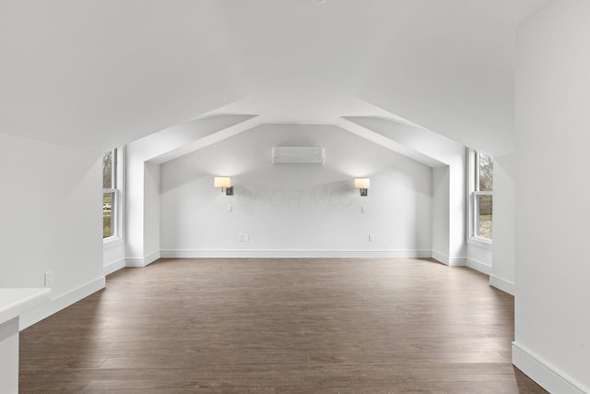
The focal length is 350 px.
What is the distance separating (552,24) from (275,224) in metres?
5.01

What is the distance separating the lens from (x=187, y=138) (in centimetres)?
557

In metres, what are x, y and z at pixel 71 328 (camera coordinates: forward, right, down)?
(3.05, -1.95, 1.14)

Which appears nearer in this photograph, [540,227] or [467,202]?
[540,227]

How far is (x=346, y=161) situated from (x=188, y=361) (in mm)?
4714

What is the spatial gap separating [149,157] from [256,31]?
3.45m

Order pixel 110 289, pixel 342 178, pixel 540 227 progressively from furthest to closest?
pixel 342 178
pixel 110 289
pixel 540 227

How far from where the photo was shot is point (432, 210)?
21.0ft

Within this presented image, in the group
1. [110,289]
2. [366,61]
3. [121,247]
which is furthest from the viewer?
[121,247]

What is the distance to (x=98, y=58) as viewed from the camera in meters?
2.42

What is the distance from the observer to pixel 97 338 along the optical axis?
2.84 metres

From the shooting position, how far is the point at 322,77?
12.7 ft

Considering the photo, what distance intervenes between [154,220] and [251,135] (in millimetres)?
2270

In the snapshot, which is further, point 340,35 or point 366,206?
point 366,206

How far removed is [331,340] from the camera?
279cm

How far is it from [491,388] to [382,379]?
2.14 ft

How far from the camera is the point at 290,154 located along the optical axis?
6.25 meters

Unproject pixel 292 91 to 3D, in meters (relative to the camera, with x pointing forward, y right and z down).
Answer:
(4.39, -0.03, -1.32)

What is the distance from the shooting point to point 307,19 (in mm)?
2633

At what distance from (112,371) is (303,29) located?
282cm

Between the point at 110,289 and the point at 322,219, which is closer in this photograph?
the point at 110,289

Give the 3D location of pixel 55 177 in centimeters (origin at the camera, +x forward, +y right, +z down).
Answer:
(344, -235, -19)

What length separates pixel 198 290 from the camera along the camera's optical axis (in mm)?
4301
